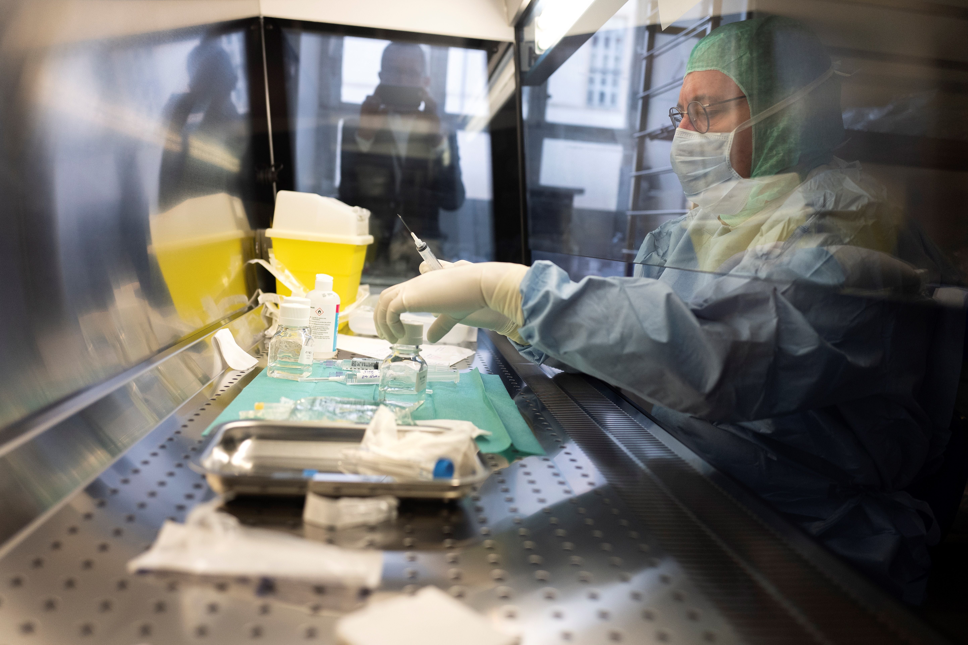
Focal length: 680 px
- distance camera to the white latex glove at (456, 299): 85.4 cm.
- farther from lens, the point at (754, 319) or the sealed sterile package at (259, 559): The point at (754, 319).
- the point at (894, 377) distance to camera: 80.1 cm.
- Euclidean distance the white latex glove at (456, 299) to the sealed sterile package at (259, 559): 42.8 cm.
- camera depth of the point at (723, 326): 73.2 cm.
